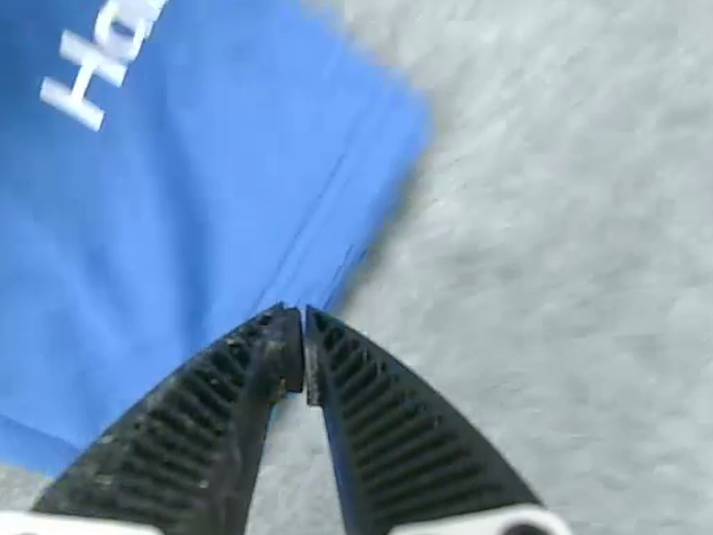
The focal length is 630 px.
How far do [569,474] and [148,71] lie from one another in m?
0.209

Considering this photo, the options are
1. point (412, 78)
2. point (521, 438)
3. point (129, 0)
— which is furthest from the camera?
point (521, 438)

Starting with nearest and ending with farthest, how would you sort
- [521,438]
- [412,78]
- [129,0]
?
[129,0] < [412,78] < [521,438]

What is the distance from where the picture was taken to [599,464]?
0.825 ft

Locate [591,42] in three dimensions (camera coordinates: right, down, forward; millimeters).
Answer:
(82, -78, 225)

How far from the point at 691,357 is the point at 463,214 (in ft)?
0.368

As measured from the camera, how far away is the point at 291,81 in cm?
19.7

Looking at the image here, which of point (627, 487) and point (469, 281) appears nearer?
point (469, 281)

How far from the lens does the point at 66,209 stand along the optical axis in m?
0.184

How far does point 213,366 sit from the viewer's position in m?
0.112

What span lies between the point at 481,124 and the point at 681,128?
79 millimetres

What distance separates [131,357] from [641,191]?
0.618ft

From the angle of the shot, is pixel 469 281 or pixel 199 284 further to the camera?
pixel 469 281

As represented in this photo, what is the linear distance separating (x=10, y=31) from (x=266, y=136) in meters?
0.079

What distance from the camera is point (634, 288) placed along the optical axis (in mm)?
245

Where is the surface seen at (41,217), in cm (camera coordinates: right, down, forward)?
(-9.4, -1.5, 18.3)

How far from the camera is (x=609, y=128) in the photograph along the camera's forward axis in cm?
23.2

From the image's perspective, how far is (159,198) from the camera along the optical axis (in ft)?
0.622

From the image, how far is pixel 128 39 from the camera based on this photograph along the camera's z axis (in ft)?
0.605

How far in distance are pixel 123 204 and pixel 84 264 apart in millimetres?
22

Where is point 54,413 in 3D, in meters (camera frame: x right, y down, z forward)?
(-0.093, 0.045, 0.190)

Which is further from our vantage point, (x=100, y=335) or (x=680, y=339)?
(x=680, y=339)

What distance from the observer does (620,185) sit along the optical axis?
0.237 m
